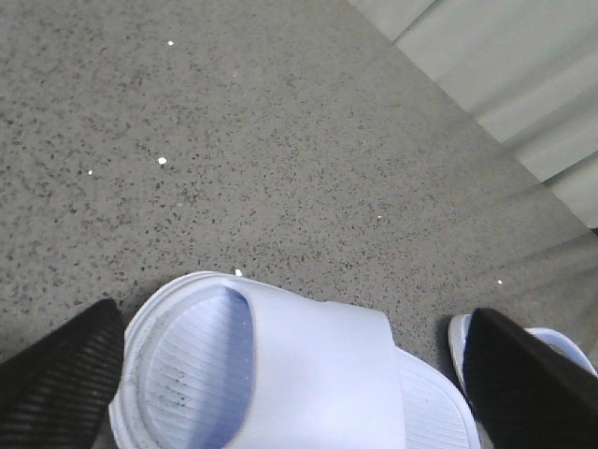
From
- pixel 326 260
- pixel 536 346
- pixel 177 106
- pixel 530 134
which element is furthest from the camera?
pixel 530 134

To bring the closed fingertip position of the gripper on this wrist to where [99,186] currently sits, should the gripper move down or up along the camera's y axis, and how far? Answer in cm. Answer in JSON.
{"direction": "up", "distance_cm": 4.2}

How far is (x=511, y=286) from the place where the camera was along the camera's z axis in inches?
19.98

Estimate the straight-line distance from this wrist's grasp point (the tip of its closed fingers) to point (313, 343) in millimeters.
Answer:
96

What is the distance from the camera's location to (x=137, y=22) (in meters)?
0.298

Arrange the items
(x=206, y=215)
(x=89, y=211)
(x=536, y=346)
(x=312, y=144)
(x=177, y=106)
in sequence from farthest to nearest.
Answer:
(x=312, y=144)
(x=177, y=106)
(x=206, y=215)
(x=89, y=211)
(x=536, y=346)

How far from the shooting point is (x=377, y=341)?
224mm

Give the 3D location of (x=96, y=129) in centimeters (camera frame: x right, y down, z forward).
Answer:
(-10.5, -4.0, 24.1)

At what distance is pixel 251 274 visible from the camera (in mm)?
266

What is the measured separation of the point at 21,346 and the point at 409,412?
0.688 ft

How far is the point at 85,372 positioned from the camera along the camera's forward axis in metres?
0.095

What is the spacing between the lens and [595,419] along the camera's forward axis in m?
0.072

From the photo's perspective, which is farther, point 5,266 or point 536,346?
point 5,266

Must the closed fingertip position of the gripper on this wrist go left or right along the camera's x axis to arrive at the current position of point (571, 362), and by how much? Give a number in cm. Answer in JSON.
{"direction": "right", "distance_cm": 5.2}

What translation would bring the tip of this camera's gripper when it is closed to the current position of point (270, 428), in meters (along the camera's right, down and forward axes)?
(-0.011, 0.051, 0.058)

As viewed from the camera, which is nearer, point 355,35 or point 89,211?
point 89,211

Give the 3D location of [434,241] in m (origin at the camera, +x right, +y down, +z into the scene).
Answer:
(0.128, 0.034, 0.435)

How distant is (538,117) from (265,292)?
62.0cm

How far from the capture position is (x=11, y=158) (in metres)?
0.205

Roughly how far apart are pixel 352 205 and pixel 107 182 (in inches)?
7.72

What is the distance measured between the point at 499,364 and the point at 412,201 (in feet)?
1.140

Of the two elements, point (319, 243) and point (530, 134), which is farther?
point (530, 134)

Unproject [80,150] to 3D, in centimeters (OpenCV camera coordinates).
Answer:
(-10.8, -2.7, 22.9)

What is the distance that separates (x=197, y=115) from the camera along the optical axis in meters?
0.296

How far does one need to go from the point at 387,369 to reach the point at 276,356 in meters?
0.057

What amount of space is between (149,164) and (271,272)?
0.094m

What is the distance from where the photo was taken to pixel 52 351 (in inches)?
3.36
